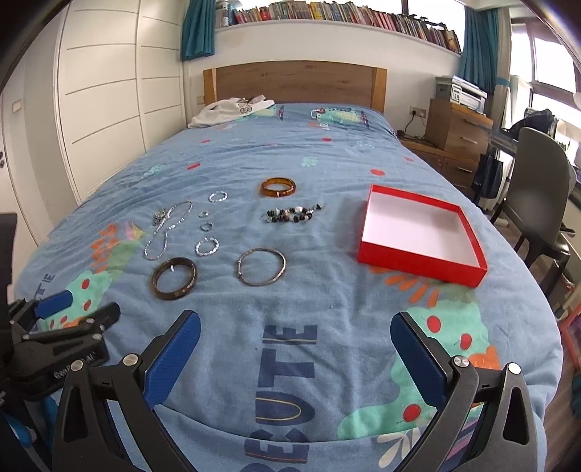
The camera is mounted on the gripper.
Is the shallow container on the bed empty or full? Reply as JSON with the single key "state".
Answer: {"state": "empty"}
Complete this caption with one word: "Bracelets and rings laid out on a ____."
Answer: bed
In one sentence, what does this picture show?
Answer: A robot's black grippers reach over a bed with a blue patterned cover, where bracelets, rings and a shallow red tray with a white inside are laid out in a bedroom.
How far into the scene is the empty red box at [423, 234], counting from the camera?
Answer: 14.4in.
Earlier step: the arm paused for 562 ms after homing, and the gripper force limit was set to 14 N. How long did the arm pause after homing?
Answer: 562 ms
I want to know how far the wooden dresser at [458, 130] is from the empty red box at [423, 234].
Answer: 64.1in.
